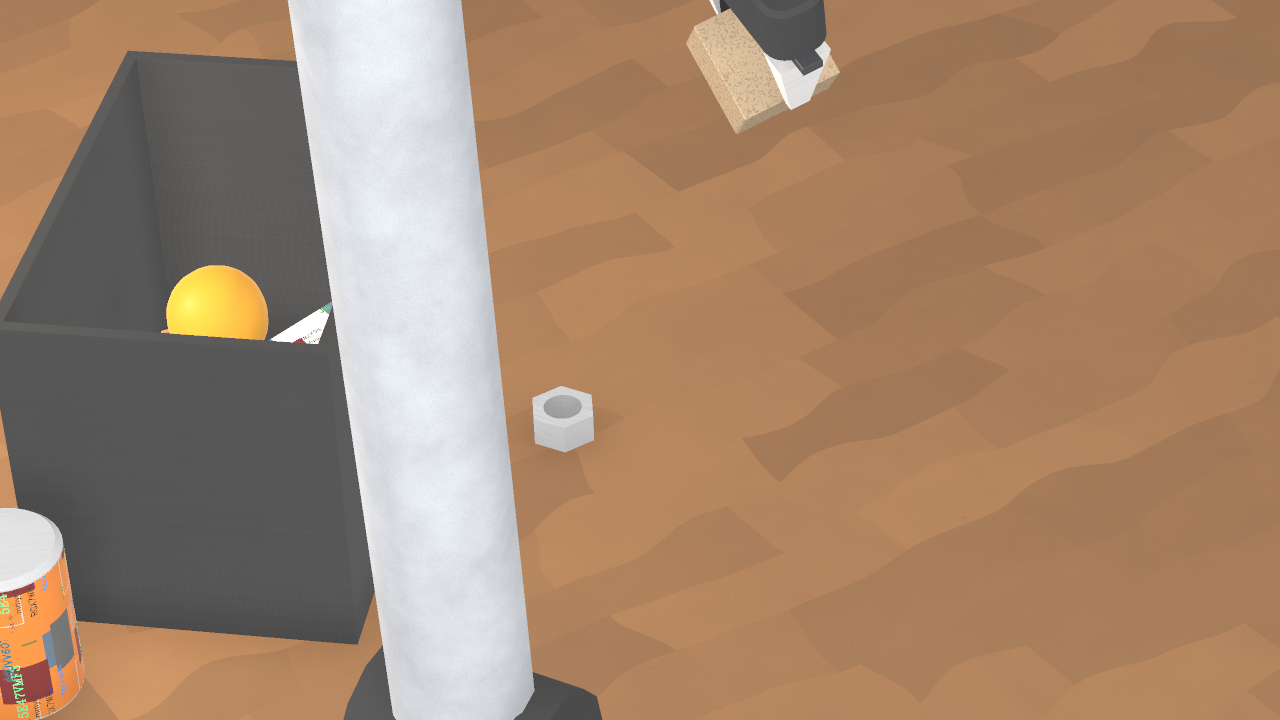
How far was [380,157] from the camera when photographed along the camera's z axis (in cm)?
144.3

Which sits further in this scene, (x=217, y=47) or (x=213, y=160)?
(x=217, y=47)

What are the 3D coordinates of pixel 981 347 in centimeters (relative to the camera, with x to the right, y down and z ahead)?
(22.8, -0.8, 222.2)

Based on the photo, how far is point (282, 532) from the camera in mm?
1955

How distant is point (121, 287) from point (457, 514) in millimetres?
606

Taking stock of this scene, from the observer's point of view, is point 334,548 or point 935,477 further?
point 935,477

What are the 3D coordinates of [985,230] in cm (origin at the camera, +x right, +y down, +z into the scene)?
(24.2, -9.1, 233.0)

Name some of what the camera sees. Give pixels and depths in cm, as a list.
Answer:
- nut (563, 419): 213.7 cm

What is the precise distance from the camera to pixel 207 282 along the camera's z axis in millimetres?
2085

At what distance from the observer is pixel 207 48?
2.547m

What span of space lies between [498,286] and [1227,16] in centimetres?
64.3

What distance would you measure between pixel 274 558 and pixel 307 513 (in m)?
0.044

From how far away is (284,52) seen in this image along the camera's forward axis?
8.332ft

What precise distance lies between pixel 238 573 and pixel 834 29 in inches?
30.95

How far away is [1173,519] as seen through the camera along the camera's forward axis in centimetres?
207.6

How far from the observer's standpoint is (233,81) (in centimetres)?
212.2

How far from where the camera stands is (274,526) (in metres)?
1.953

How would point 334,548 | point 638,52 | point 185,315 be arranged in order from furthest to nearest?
point 638,52
point 185,315
point 334,548
